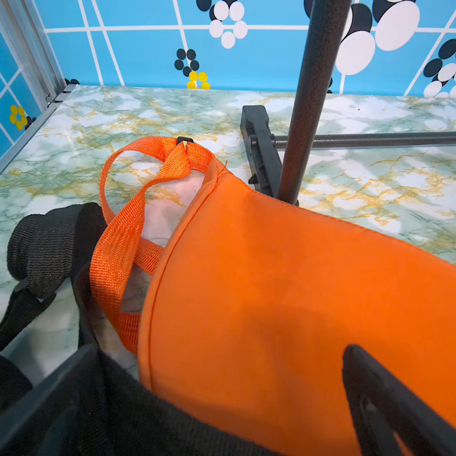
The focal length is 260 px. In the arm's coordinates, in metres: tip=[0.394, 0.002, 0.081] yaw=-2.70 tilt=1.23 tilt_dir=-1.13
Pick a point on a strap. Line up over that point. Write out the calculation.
Strap: at (122, 249)
Where the gripper would land: (212, 398)
Offset right in the image ~ -0.062 m
Offset up in the image ~ 0.075 m
Image right, in the arm's axes = (cos(yaw), sin(yaw)) = (cos(-2.70), sin(-2.70)) = (-0.904, -0.427)
Image up, in the arm's axes = (-sin(yaw), cos(yaw)) = (0.427, -0.904)
Move = offset right * image right + offset up * image up = -0.062 * (-0.904, -0.427) + 0.075 * (0.427, -0.904) = (0.088, -0.041) m
Goal = tip + move = (0.394, 0.002) + (0.088, -0.041) = (0.482, -0.039) m
Distance to move = sqrt(0.088**2 + (-0.041)**2) = 0.097 m
Already lined up (within 0.02 m)? 0.097 >= 0.02, so no
